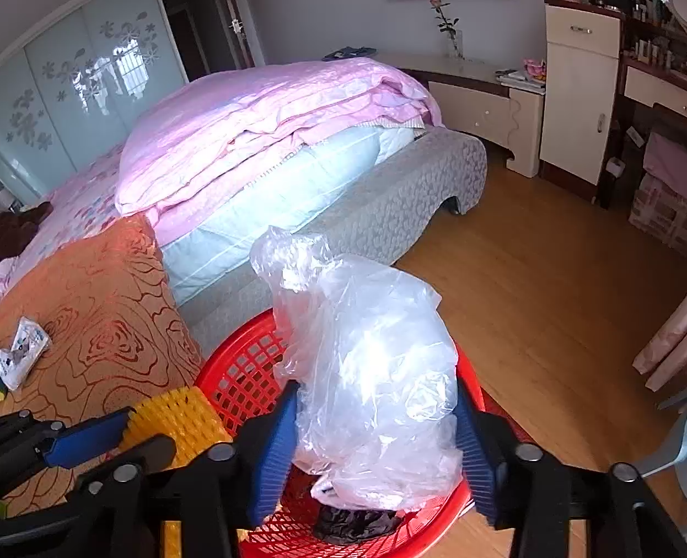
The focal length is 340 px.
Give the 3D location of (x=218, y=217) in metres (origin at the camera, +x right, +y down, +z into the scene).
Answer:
(-0.288, -0.144, 0.738)

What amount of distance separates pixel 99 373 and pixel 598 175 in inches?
57.64

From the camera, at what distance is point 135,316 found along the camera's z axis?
0.272 m

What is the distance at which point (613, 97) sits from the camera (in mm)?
741

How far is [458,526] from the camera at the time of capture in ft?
1.710

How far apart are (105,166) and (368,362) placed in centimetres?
194.6

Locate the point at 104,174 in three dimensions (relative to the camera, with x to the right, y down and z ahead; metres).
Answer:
(-1.120, -0.504, 1.238)

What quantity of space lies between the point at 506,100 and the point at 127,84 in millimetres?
3457

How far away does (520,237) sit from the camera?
3.355ft

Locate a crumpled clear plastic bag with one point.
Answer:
(372, 372)

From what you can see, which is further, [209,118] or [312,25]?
[312,25]

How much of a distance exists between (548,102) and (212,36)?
3.715 m

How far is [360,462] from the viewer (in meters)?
0.095

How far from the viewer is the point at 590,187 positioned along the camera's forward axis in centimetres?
104.0

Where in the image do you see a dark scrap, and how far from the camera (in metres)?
[353, 524], 0.217 metres

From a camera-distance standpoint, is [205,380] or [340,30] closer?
[205,380]

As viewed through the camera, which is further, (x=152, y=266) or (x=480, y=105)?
(x=480, y=105)

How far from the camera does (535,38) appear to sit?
1106mm

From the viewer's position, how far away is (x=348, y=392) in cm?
9.6
